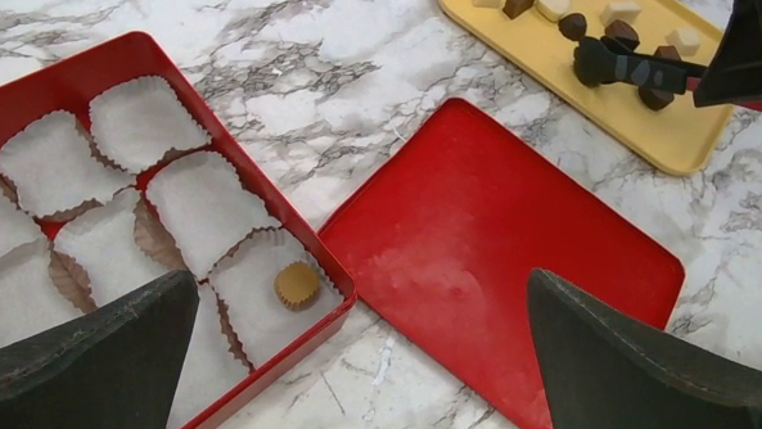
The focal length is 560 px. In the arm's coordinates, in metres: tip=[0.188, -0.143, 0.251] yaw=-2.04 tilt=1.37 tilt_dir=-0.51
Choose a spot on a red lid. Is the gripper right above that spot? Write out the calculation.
Red lid: pixel (470, 213)
Spot straight below the gripper: (302, 415)
Gap right in the picture ≈ 0.125 m
Gap up in the picture ≈ 0.156 m
Picture right, in the arm's axes = (cos(yaw), sin(yaw)) = (cos(-2.04), sin(-2.04)) = (-0.452, -0.892)
Picture up, in the arm's axes = (-sin(yaw), cos(yaw)) = (0.892, -0.452)
Move = gap right · picture right + gap up · picture up = 0.125 · (-0.452, -0.892) + 0.156 · (0.892, -0.452) = (0.083, -0.182) m
New position = tip + move = (0.188, -0.143) + (0.083, -0.182) = (0.271, -0.325) m
Length of the move = √(0.083² + (-0.182)²) = 0.200 m
Lined up (within 0.02 m)? 0.200 ≥ 0.02, so no
